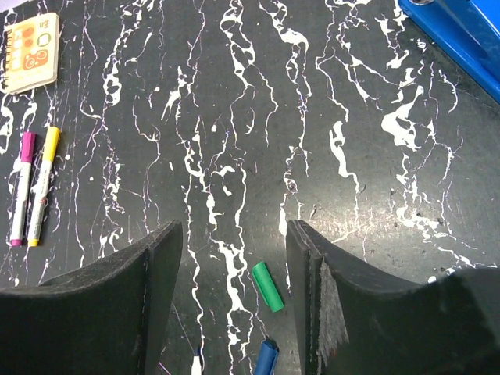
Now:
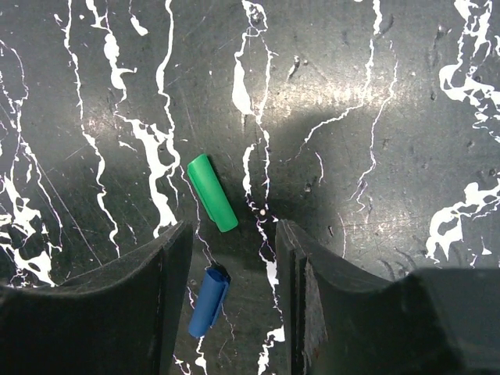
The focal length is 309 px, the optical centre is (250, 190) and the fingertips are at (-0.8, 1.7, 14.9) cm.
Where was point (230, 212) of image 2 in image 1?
[278, 298]
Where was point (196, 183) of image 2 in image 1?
[257, 279]
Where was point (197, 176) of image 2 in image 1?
[258, 274]
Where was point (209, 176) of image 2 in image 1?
[265, 275]
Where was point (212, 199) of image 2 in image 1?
[267, 289]
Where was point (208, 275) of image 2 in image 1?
[264, 345]
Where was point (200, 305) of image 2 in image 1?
[258, 369]
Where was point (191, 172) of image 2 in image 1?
[254, 272]
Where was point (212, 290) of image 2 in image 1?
[267, 357]
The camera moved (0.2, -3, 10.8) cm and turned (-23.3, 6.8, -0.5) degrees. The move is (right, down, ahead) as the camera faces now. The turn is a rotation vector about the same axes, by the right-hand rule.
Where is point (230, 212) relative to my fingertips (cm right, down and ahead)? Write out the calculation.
Same point in image 1: (278, 298)
Lens distortion: small
Without the rotation = (278, 298) rotated by (23.3, -6.8, 0.5) degrees = (240, 168)
Shift in y = 168 - 212 = -44 px
Pixels from centre = 168 - 190 = -22 px
Depth = (focal length * move down - pixels from centre * move ahead) / shift = (309 * (-3) - (-22) * 10.8) / (-44) = (-927 - (-237.6)) / (-44) = -689.4 / (-44) = 15.7 cm
Right of the camera = (x - centre x) * depth / focal length = (230 - 250) * 15.7 / 309 = -1.0 cm
Down from the camera = (y - centre y) * depth / focal length = (212 - 190) * 15.7 / 309 = 1.1 cm
Offset = (right, down, depth) - fingertips = (-1.0, 1.1, 15.7) - (-0.8, 1.7, 14.9) = (-0.2, -0.6, 0.8) cm
Between the fingers? maybe
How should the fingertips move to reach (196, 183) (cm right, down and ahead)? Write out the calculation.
Same point in image 1: (257, 279)
Lens distortion: small
Without the rotation = (257, 279) rotated by (23.3, -6.8, 0.5) degrees = (220, 151)
Shift in y = 151 - 183 = -32 px
Pixels from centre = 151 - 190 = -39 px
Depth = (focal length * move down - pixels from centre * move ahead) / shift = (309 * (-3) - (-39) * 10.8) / (-32) = (-927 - (-421.2)) / (-32) = -505.8 / (-32) = 15.8 cm
Right of the camera = (x - centre x) * depth / focal length = (196 - 250) * 15.8 / 309 = -2.8 cm
Down from the camera = (y - centre y) * depth / focal length = (183 - 190) * 15.8 / 309 = -0.4 cm
Offset = (right, down, depth) - fingertips = (-2.8, -0.4, 15.8) - (-0.8, 1.7, 14.9) = (-2.0, -2.1, 0.9) cm
Between the fingers? no
